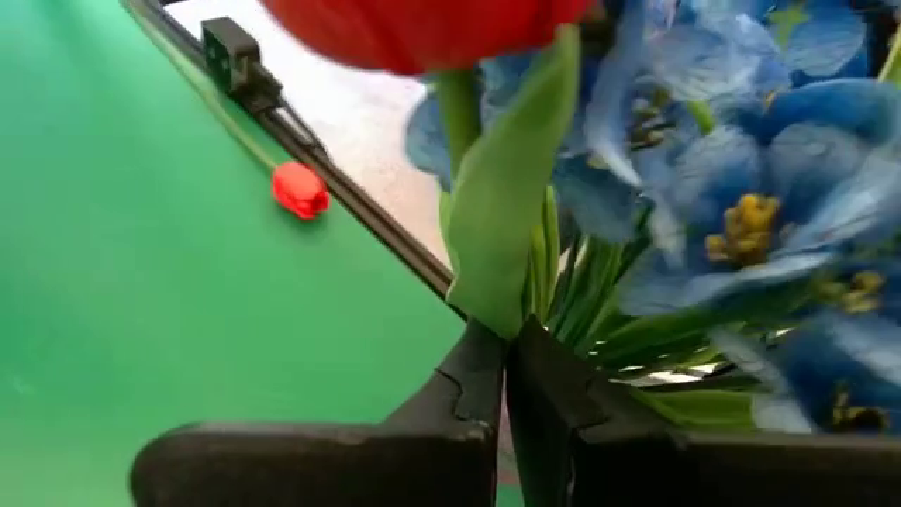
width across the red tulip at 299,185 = 5 centimeters.
